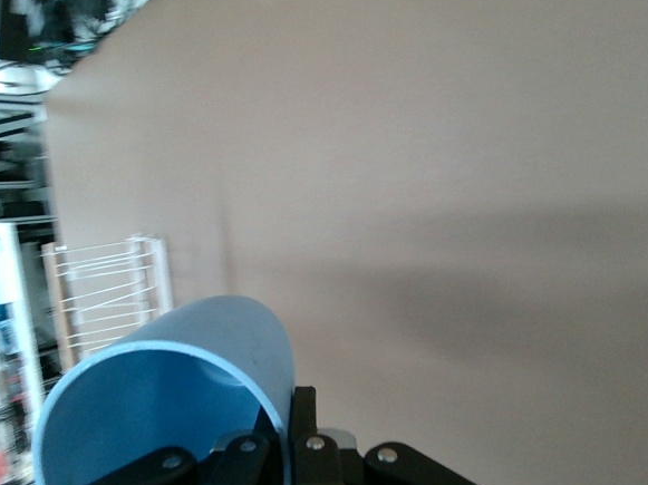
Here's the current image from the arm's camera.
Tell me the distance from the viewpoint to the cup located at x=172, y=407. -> 7.8 in
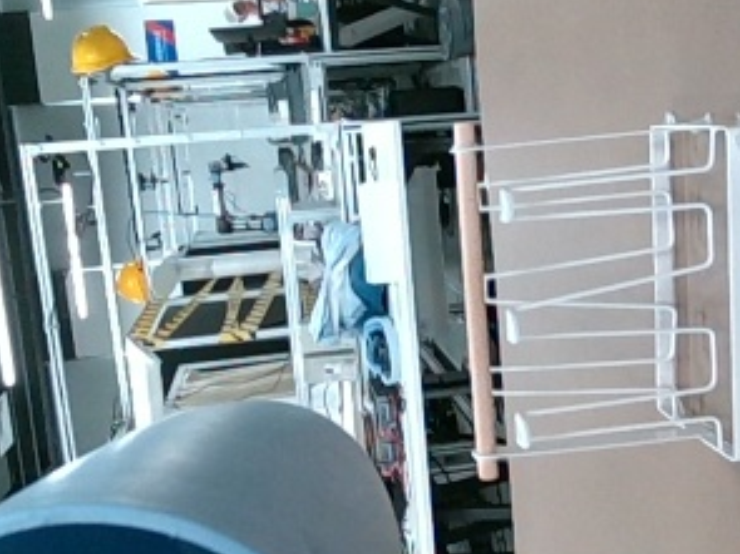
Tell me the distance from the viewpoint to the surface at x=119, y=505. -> 5.2 in
